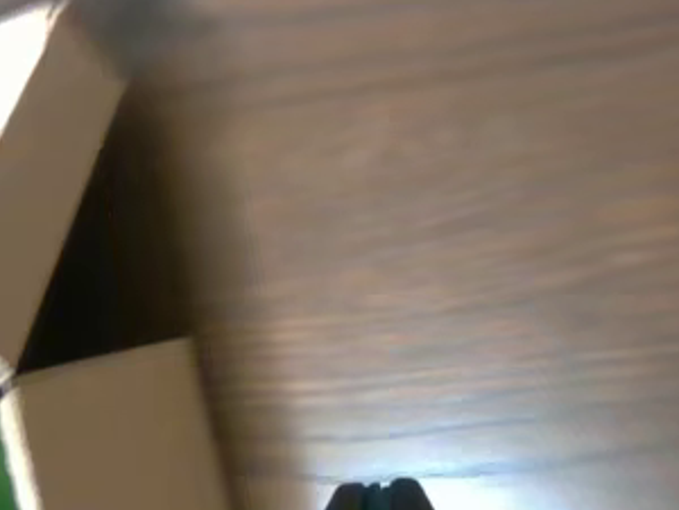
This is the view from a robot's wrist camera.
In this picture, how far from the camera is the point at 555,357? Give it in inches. The camera is 10.1 inches from the point at 555,357.
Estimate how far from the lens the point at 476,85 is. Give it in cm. 26.3 centimeters or so.
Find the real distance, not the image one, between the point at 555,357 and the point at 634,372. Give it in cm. Straight line: 2.7 centimeters.
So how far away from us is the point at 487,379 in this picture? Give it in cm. Estimated at 26.6 centimeters.
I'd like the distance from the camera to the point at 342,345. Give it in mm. The depth is 285 millimeters.
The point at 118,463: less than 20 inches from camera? Yes.
